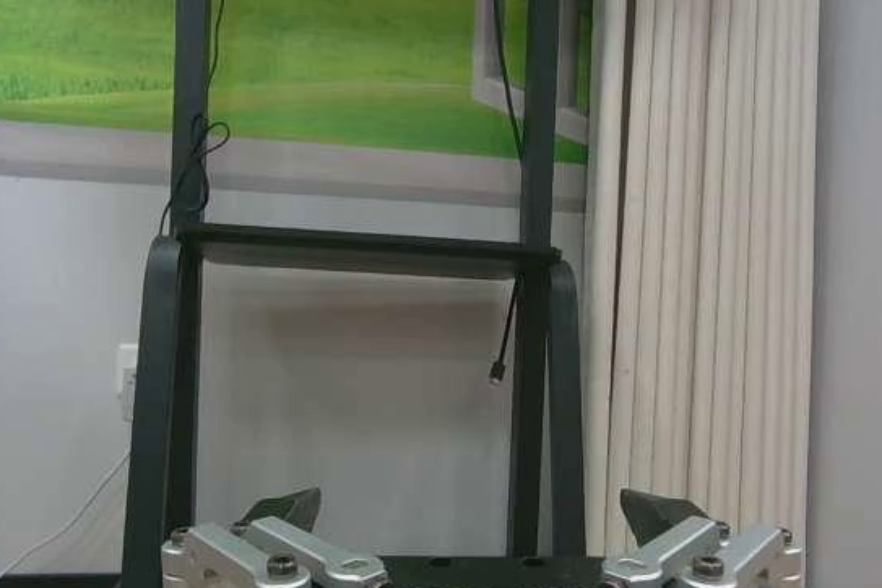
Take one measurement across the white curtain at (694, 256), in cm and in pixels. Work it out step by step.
Real size ≈ 37.2 cm
Edges: (587, 254), (811, 260)
Apparent size = √((811 − 587)² + (260 − 254)²) = 224 px
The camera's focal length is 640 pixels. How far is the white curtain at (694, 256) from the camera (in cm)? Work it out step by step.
Distance from the camera = focal length × real size ÷ apparent size = 640 × 37.2 ÷ 224 = 106.3 cm
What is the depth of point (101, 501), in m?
1.038
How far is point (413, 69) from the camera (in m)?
1.075
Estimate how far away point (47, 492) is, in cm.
102.6
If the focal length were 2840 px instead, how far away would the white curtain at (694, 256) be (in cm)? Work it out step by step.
Distance from the camera = focal length × real size ÷ apparent size = 2840 × 37.2 ÷ 224 = 471.6 cm
